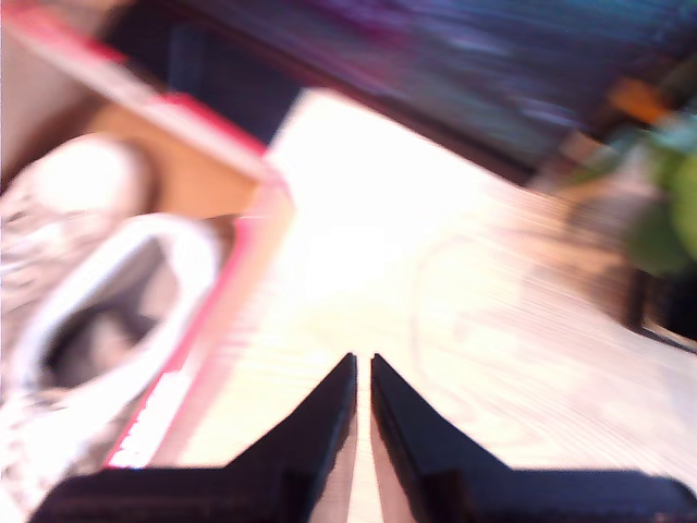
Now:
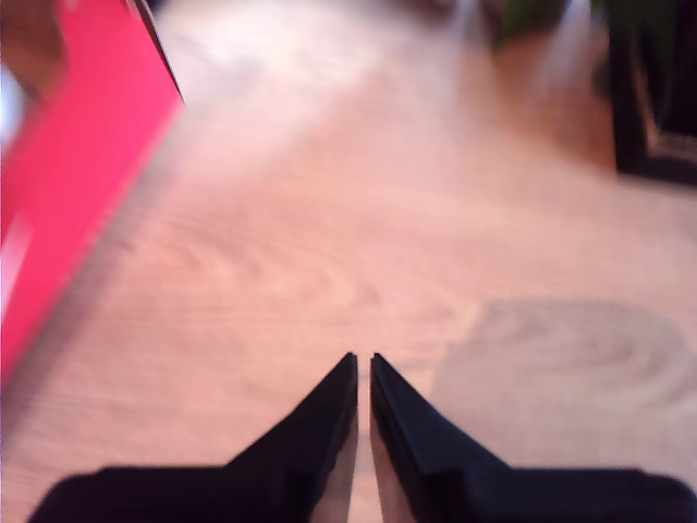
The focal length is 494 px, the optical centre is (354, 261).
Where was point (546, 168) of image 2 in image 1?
[572, 310]
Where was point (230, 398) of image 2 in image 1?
hidden
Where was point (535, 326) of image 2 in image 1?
[532, 437]
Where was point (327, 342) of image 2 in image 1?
hidden
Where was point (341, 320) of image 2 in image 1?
hidden
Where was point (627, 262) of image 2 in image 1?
[614, 399]
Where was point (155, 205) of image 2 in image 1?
[275, 296]
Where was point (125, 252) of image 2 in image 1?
[253, 331]
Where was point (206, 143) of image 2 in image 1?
[315, 248]
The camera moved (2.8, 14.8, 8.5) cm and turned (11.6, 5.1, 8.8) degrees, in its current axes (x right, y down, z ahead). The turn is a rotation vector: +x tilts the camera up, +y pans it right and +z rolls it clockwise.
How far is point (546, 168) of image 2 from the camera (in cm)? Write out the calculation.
In image 1: (572, 310)
Lens distortion: small
Without the rotation = (572, 310) rotated by (-11.6, -5.1, -8.8) degrees = (540, 379)
Parallax in y = 379 - 168 = 211 px
Pixels from centre = 379 - 261 = 118 px
Depth = (focal length * move down - pixels from centre * move ahead) / parallax = (494 * 14.8 - 118 * 8.5) / 211 = (7311.2 - 1003) / 211 = 6308.2 / 211 = 29.9 cm
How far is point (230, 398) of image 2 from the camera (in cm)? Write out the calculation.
In image 1: hidden, so can't triangulate
Estimated depth ~ 24.3 cm
